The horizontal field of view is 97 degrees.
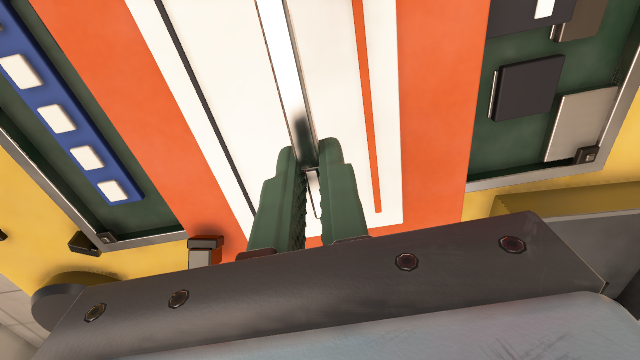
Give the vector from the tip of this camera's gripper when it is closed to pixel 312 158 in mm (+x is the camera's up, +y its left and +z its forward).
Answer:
(-2, -1, -21)

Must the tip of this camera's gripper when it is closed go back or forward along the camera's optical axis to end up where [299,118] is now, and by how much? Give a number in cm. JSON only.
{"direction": "back", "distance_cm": 3.0}

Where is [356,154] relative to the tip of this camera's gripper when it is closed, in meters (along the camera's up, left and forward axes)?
(0.008, -0.032, 0.068)

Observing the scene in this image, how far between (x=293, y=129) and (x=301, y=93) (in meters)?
0.016

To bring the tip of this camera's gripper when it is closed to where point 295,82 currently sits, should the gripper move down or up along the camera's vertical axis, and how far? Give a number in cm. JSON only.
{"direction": "up", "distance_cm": 2.8}

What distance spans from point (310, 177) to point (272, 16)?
69 millimetres

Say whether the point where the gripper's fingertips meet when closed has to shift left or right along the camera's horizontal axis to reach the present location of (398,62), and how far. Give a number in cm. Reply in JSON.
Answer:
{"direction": "right", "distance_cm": 5.5}

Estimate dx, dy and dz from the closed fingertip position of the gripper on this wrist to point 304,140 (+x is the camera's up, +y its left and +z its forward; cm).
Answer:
(0.6, 0.3, -2.5)

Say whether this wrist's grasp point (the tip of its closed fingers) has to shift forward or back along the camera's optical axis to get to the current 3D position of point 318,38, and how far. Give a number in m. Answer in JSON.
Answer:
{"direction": "forward", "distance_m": 0.020}

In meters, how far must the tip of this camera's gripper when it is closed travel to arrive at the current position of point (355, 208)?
0.063

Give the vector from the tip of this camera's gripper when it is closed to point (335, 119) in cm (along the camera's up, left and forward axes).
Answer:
(3.1, -1.5, 5.1)

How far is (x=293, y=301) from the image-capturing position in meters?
0.057

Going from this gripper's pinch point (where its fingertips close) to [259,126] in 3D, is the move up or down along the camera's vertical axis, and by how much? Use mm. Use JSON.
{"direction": "up", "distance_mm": 27}

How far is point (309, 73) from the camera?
184 millimetres

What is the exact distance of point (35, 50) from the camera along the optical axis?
8.62 inches

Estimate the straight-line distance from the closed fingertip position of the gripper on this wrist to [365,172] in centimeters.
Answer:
8.9

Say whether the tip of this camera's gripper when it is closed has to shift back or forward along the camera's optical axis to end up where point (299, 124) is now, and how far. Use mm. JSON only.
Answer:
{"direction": "back", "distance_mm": 28}

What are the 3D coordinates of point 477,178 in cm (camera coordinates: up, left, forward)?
(0.2, -16.4, 29.6)

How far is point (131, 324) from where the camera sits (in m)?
0.061
